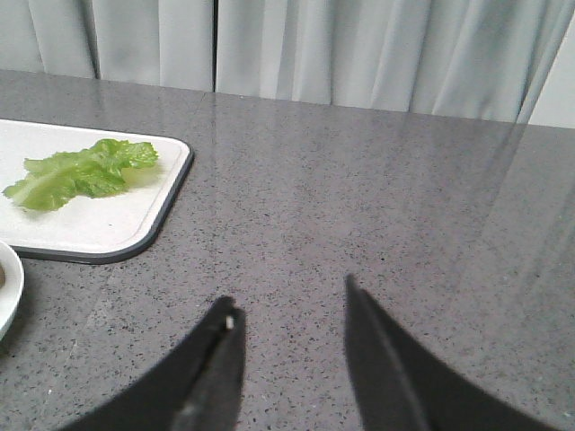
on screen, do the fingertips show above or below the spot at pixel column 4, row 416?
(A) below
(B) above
B
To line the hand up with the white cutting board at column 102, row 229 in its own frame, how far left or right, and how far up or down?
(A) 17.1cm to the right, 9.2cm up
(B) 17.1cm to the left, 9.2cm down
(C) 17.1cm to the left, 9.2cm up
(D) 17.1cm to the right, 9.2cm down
B
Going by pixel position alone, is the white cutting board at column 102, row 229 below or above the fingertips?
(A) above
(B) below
A
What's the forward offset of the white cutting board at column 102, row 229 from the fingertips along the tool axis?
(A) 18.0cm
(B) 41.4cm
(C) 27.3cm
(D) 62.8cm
C
